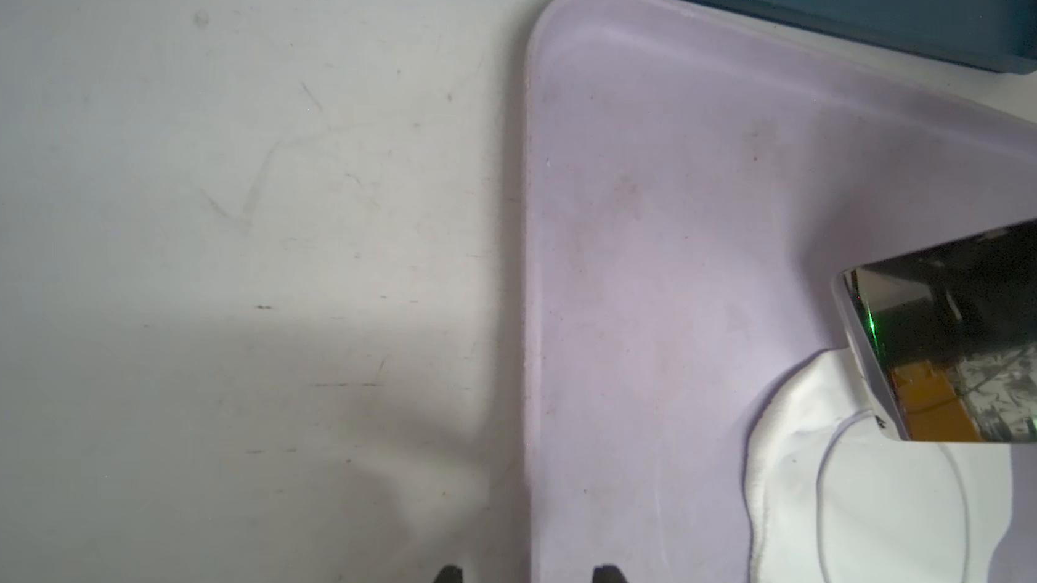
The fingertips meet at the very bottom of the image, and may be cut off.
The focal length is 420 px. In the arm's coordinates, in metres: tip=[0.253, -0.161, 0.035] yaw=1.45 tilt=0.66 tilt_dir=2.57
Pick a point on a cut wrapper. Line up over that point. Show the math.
Cut wrapper: at (891, 535)
Where the gripper would land: (501, 547)
Error right in the image ≈ 0.148 m
Error up in the image ≈ -0.009 m, after correcting for the viewing angle (in raw pixels, the point is above the landing spot)
Image right, in the arm's axes = (cos(yaw), sin(yaw)) = (cos(1.45), sin(1.45)) = (0.121, 0.993)
Image up, in the arm's axes = (-sin(yaw), cos(yaw)) = (-0.993, 0.121)
Move = error right × image right + error up × image up = 0.148 × (0.121, 0.993) + (-0.009) × (-0.993, 0.121) = (0.027, 0.146) m
Goal = tip + move = (0.253, -0.161) + (0.027, 0.146) = (0.280, -0.015) m
Length of the move = √(0.027² + 0.146²) = 0.148 m
Lined up already (within 0.02 m)? 0.148 ≥ 0.02, so no
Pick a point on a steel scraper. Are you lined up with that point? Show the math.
Steel scraper: at (992, 330)
Where the gripper would land: (501, 547)
Error right in the image ≈ 0.138 m
Error up in the image ≈ 0.057 m
Image right, in the arm's axes = (cos(yaw), sin(yaw)) = (cos(1.45), sin(1.45)) = (0.121, 0.993)
Image up, in the arm's axes = (-sin(yaw), cos(yaw)) = (-0.993, 0.121)
Move = error right × image right + error up × image up = 0.138 × (0.121, 0.993) + 0.057 × (-0.993, 0.121) = (-0.040, 0.144) m
Goal = tip + move = (0.253, -0.161) + (-0.040, 0.144) = (0.213, -0.017) m
Length of the move = √((-0.040)² + 0.144²) = 0.149 m
Lined up (within 0.02 m)? 0.149 ≥ 0.02, so no
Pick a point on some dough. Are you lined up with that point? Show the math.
Dough: at (780, 561)
Where the gripper would land: (501, 547)
Error right in the image ≈ 0.095 m
Error up in the image ≈ -0.013 m
Image right, in the arm's axes = (cos(yaw), sin(yaw)) = (cos(1.45), sin(1.45)) = (0.121, 0.993)
Image up, in the arm's axes = (-sin(yaw), cos(yaw)) = (-0.993, 0.121)
Move = error right × image right + error up × image up = 0.095 × (0.121, 0.993) + (-0.013) × (-0.993, 0.121) = (0.024, 0.093) m
Goal = tip + move = (0.253, -0.161) + (0.024, 0.093) = (0.277, -0.068) m
Length of the move = √(0.024² + 0.093²) = 0.096 m
Lined up (within 0.02 m)? 0.096 ≥ 0.02, so no
